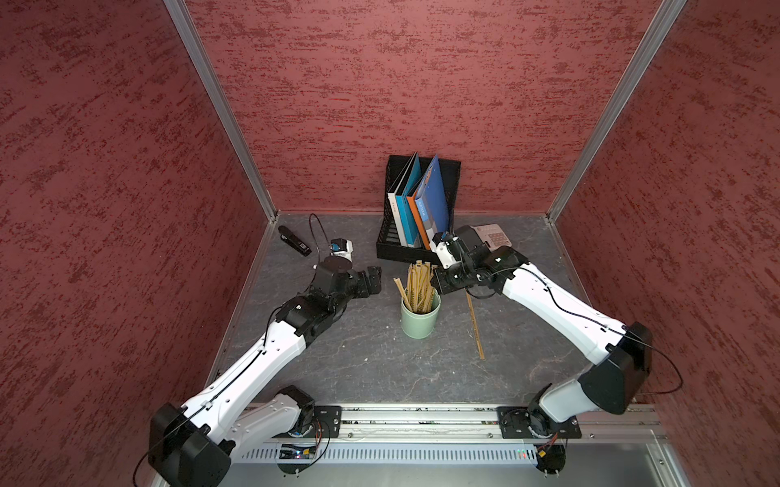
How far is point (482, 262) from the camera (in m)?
0.551
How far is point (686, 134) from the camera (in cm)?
69.0
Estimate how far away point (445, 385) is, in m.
0.816
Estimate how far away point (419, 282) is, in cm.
82.4
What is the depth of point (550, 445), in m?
0.729
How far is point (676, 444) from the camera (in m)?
0.718
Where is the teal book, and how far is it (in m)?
(414, 176), 0.925 m
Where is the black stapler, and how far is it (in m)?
(286, 233), 1.112 m
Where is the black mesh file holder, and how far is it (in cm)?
(388, 243), 115.4 cm
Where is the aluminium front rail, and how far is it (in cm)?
(376, 423), 76.7 cm
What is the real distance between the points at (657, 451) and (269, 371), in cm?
93.6
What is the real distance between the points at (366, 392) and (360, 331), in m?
0.175
